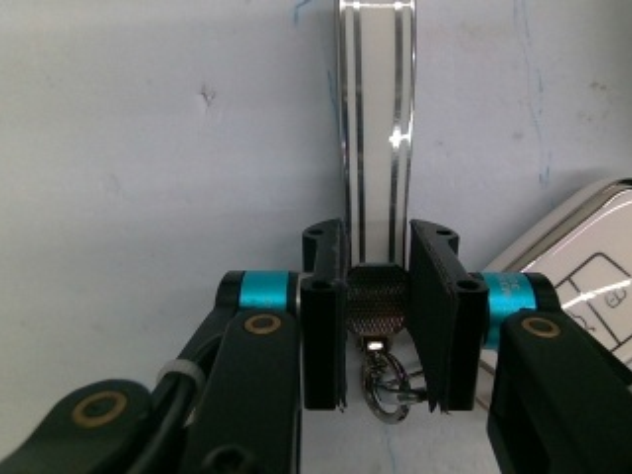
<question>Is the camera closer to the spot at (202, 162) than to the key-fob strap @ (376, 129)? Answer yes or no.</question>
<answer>No.</answer>
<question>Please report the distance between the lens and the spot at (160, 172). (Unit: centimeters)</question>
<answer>11.3 centimeters.</answer>
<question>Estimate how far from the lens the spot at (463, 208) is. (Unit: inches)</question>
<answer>4.5 inches.</answer>
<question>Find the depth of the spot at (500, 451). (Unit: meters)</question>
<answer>0.070 meters.</answer>
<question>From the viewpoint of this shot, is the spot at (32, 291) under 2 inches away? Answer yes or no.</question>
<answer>No.</answer>
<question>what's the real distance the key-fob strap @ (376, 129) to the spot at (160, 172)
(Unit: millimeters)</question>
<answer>58 millimeters.</answer>
